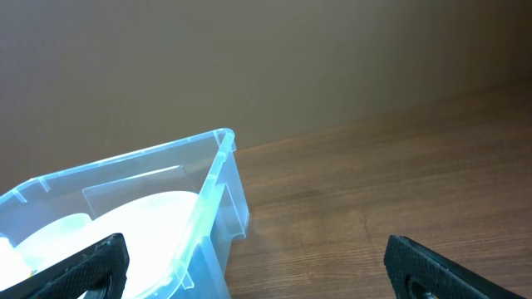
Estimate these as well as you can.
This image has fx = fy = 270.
lateral gap to the container located at (160, 194) (cm) = 15.8 left
gripper advance to level with the container located at (160, 194) (cm) = 26.6
